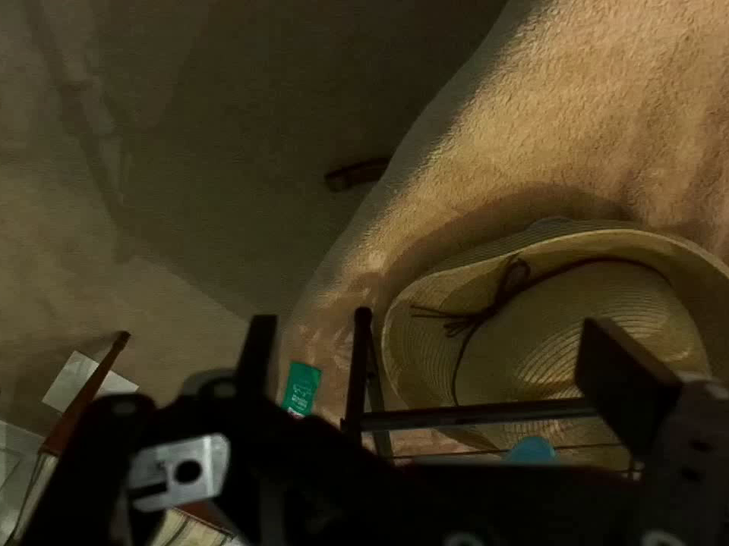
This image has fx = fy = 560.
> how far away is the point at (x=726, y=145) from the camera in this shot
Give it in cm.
Around 44 centimetres.
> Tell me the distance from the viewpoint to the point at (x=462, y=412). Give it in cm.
41 centimetres.
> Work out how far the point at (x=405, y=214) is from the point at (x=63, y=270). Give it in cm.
Around 130 centimetres, point to point.
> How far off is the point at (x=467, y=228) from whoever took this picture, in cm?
48 centimetres.
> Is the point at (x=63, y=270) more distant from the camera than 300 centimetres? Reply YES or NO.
NO
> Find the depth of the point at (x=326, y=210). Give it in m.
Somewhere near 1.31 metres.
